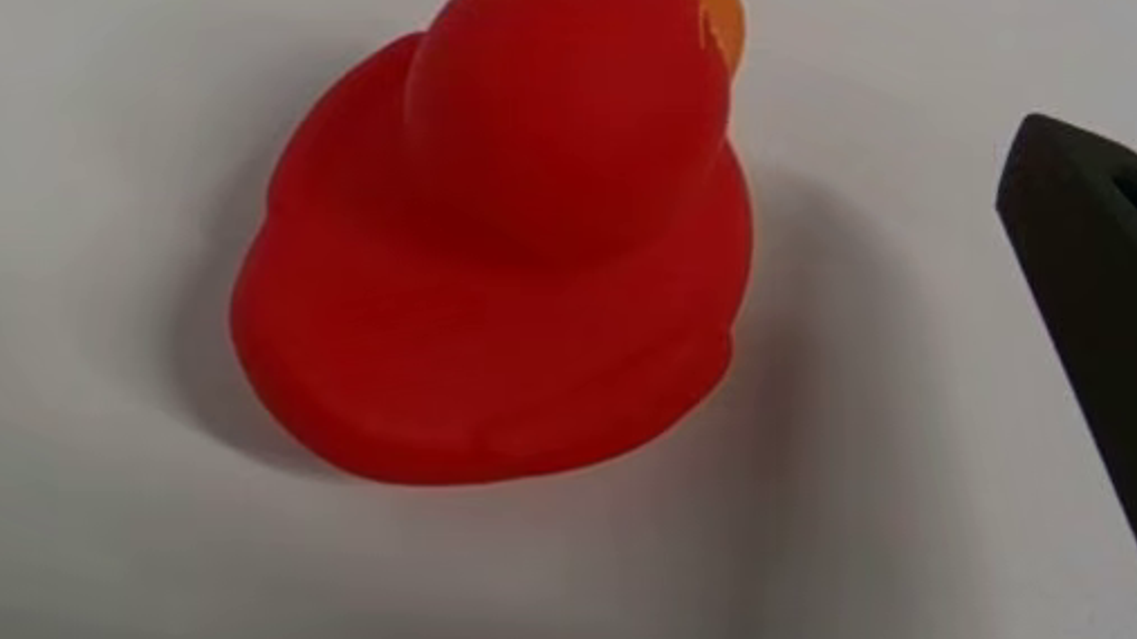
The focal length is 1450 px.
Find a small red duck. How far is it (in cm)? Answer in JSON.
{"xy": [498, 258], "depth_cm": 12.6}
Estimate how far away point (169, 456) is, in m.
0.150
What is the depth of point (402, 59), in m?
0.139
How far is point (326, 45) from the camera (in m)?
0.165
